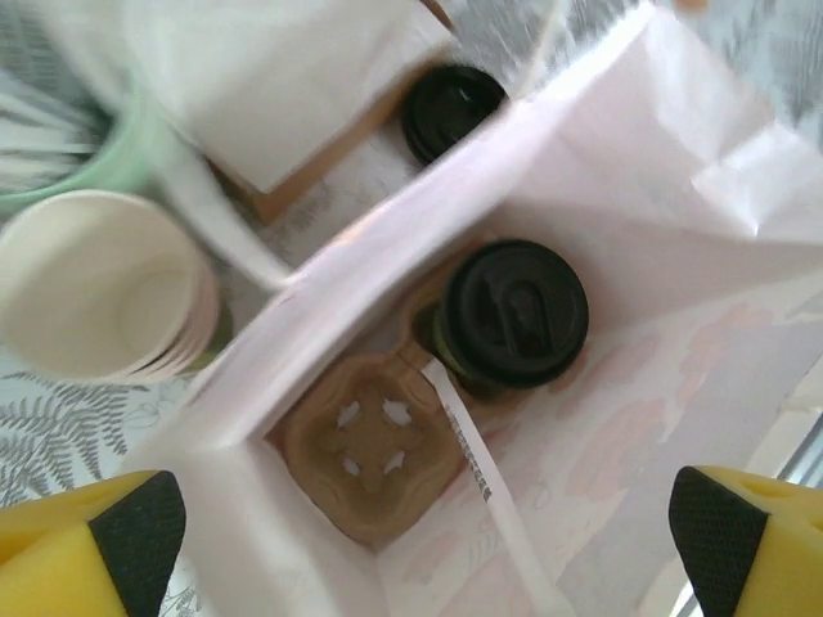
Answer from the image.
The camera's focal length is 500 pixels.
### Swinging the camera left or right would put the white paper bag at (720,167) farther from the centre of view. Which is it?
left

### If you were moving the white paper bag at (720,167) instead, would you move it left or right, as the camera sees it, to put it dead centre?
left

